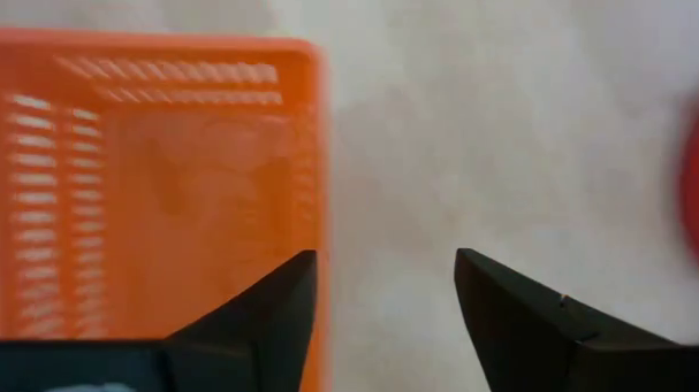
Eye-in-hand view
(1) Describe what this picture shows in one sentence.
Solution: A blurry close-up from a gripper camera shows two dark gripper fingers over a pale surface, with an orange slotted plastic basket on the left and part of a red object at the right edge.
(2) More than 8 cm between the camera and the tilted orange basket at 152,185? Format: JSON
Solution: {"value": true}
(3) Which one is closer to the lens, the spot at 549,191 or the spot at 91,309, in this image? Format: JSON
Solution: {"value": "spot at 91,309"}
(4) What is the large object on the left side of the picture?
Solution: An orange plastic basket with slots
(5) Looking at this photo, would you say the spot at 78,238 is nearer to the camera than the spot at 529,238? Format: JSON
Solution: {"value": true}
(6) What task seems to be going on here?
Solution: The gripper seems to be moving near a basket, perhaps to pick something up or put something in it, but the exact task isn't clear.
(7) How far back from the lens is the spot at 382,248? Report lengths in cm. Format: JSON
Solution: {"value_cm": 19.0}
